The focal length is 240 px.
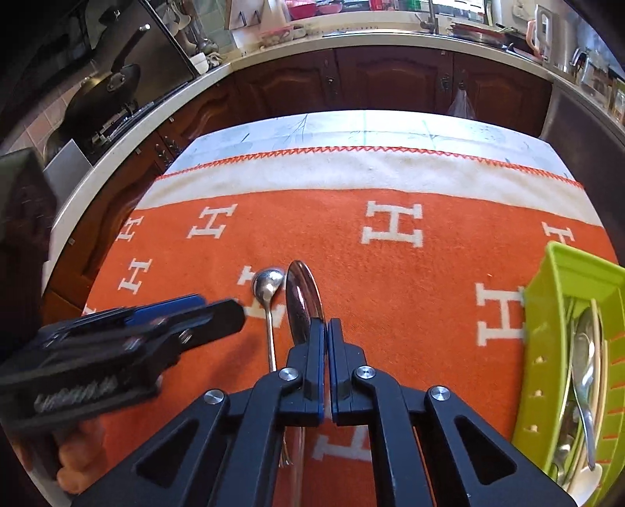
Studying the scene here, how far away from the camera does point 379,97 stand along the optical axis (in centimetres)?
61.9

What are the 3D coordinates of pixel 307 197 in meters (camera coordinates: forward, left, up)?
(0.211, 0.014, 0.062)

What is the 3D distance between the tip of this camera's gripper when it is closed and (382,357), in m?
0.037

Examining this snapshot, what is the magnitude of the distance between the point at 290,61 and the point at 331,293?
0.777 meters

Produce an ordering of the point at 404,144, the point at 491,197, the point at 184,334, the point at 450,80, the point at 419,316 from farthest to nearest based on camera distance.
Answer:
the point at 450,80 > the point at 404,144 > the point at 491,197 > the point at 419,316 > the point at 184,334

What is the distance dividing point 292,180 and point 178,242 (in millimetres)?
135

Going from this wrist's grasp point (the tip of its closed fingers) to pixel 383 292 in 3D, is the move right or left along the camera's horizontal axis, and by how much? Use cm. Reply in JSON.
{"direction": "right", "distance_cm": 3.8}

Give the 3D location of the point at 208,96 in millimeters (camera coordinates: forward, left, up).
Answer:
(518, 337, 503)

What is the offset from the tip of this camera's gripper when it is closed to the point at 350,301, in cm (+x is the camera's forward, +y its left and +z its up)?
(2.4, -1.7, 1.5)

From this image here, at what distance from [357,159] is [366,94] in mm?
599

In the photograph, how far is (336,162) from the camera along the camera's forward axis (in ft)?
0.764

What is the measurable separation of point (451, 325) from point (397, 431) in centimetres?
10.0

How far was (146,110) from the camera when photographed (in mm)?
421

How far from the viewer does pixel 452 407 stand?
2.30 inches

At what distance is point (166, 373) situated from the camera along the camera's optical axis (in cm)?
14.5

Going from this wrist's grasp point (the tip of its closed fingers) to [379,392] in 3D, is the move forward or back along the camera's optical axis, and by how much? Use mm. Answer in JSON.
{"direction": "back", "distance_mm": 60}

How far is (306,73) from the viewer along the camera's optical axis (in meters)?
0.578

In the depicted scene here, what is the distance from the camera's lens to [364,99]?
63.5cm

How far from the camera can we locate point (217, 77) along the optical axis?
509mm

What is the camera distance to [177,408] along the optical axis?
129 millimetres

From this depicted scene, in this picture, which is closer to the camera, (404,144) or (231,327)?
(231,327)

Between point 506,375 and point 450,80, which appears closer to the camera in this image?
point 506,375

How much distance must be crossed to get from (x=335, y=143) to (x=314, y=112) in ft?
1.924

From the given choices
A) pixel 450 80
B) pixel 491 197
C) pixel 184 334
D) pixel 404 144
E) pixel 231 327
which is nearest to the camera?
pixel 184 334

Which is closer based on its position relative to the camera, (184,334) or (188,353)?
(184,334)

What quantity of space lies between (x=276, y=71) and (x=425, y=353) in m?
0.849

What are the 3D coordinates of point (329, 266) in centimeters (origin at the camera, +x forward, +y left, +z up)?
(16.9, -0.5, 0.1)
